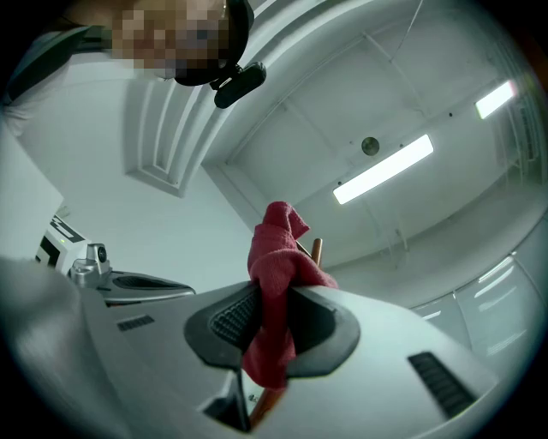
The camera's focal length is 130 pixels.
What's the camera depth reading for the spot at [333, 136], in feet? 4.1ft
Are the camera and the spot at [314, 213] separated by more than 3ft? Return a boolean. True
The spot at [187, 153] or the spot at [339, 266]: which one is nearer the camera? The spot at [187, 153]
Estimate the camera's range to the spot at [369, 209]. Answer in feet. 4.8ft
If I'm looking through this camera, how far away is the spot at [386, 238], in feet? 5.0ft
